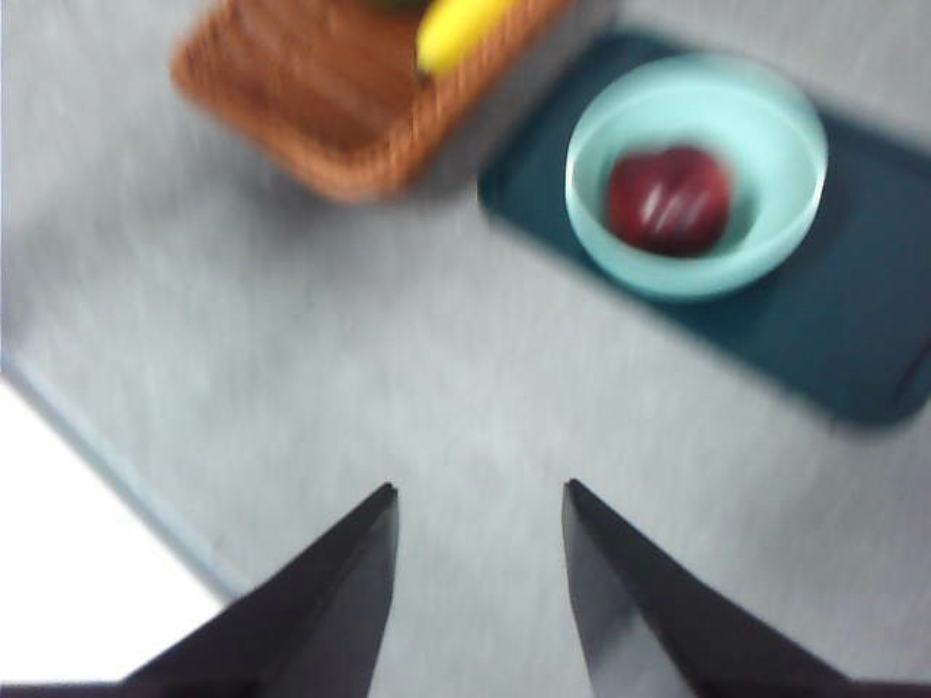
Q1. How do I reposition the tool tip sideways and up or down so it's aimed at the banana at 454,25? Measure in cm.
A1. left: 1.3 centimetres, up: 10.8 centimetres

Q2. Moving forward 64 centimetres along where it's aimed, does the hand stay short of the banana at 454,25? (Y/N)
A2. N

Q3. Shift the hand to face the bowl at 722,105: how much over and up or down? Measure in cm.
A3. right: 12.5 centimetres, up: 6.6 centimetres

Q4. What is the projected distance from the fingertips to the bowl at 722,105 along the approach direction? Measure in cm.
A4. 25.6 centimetres

